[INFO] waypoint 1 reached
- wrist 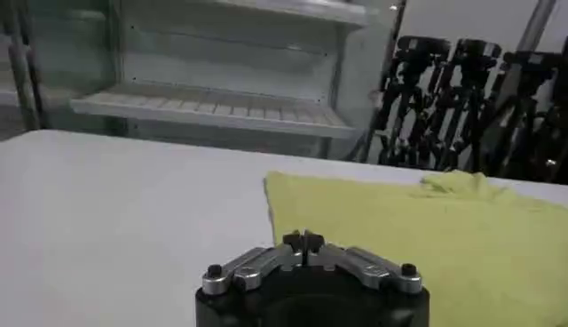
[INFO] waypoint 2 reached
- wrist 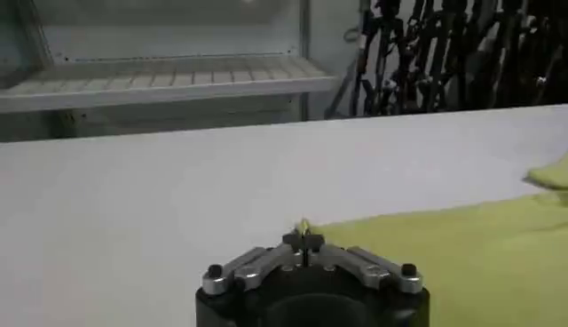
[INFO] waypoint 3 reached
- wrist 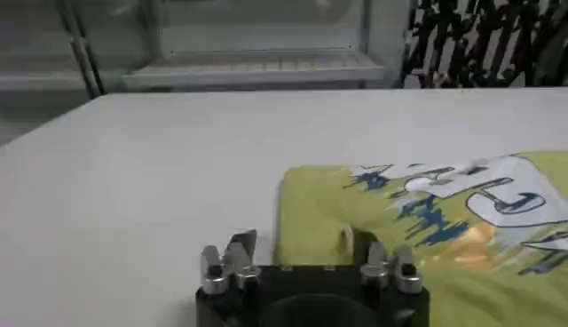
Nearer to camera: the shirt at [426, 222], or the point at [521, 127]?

the shirt at [426, 222]

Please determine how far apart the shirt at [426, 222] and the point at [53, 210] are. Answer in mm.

329 millimeters

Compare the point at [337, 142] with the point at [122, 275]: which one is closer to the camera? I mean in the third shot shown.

the point at [122, 275]

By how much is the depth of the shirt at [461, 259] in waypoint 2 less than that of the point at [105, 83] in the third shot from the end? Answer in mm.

889 millimeters

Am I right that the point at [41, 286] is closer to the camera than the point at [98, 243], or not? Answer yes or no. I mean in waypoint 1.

yes

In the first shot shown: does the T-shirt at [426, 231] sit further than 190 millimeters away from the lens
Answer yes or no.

yes

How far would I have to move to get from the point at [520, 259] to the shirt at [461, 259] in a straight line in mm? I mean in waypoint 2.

42 millimeters

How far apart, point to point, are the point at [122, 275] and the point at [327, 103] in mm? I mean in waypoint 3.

403 millimeters

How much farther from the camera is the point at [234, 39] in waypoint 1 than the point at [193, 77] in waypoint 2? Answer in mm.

326 millimeters

